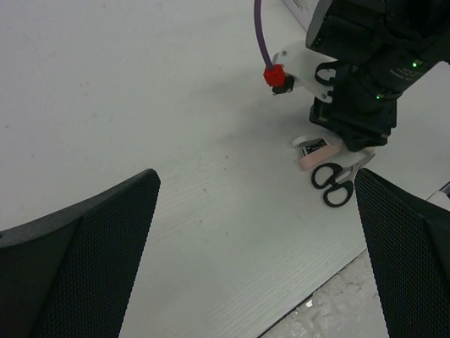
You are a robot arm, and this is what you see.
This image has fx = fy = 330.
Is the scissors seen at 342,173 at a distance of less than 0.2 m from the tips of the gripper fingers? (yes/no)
No

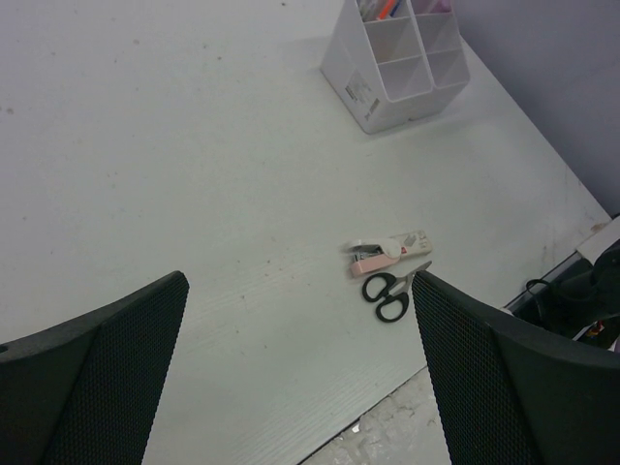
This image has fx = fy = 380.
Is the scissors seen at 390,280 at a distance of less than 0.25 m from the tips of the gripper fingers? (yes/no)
No

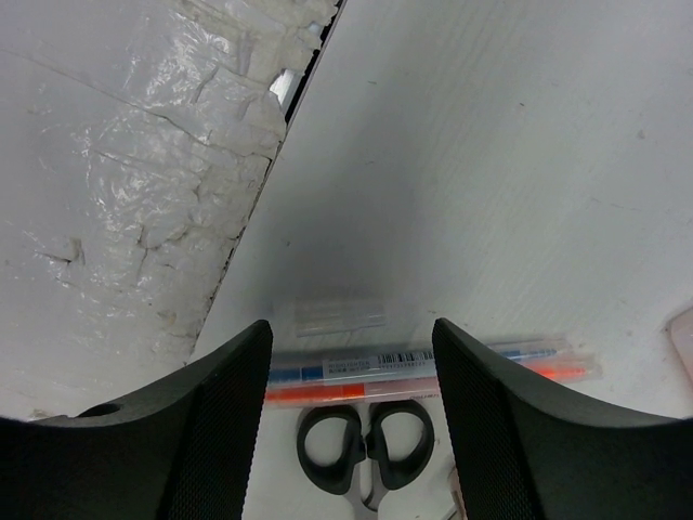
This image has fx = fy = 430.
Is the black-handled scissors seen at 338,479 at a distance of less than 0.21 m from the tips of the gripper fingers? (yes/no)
Yes

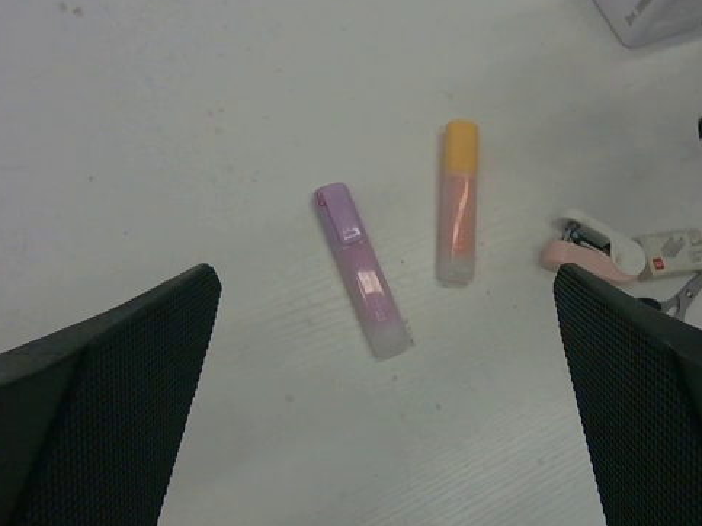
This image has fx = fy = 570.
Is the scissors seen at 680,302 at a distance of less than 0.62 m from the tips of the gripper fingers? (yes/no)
Yes

